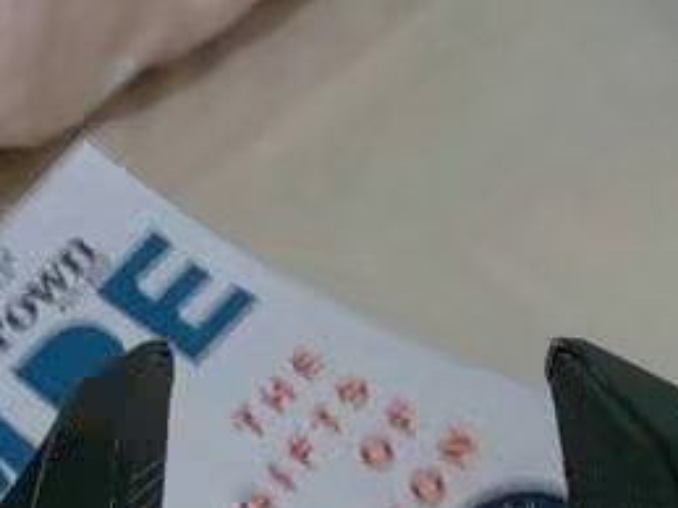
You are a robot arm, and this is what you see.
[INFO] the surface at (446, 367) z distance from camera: 24.8 cm.
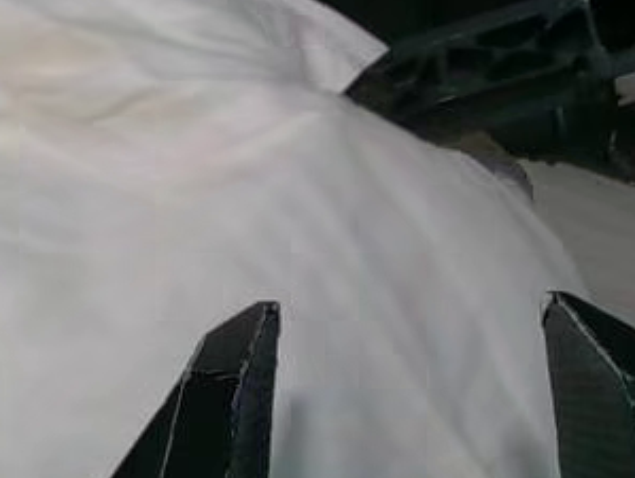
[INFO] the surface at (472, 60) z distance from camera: 20.3 cm.
